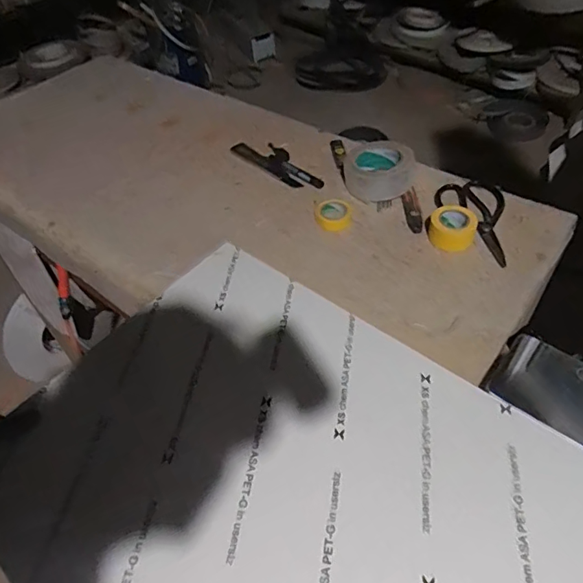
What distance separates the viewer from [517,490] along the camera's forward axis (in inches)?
18.77

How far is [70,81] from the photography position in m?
1.091

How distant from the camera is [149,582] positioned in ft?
1.453

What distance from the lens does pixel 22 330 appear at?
4.831 feet

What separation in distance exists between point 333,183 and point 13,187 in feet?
2.244

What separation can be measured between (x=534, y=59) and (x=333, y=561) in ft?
8.787

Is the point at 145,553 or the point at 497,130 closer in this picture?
the point at 145,553

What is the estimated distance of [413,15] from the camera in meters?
2.532

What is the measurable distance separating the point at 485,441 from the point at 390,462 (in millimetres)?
103

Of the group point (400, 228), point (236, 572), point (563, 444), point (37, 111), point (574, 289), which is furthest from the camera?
point (574, 289)

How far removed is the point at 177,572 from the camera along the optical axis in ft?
1.463

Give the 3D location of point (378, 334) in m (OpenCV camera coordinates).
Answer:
(0.110, 0.054, 0.612)

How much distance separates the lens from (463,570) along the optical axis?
43.5 centimetres

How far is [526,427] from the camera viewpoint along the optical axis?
51.7cm

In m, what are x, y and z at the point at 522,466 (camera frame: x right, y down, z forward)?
(0.233, 0.176, 0.490)

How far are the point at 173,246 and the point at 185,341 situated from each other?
0.760 ft

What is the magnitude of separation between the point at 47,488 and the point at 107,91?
35.29 inches

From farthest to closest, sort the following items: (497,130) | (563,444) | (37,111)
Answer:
1. (497,130)
2. (37,111)
3. (563,444)

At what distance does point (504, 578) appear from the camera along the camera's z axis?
0.429 m

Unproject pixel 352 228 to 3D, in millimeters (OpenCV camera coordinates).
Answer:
(97, -99, 773)

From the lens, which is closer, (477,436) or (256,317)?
(477,436)

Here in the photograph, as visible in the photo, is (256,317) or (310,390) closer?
(310,390)

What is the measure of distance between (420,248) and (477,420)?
11.36 inches
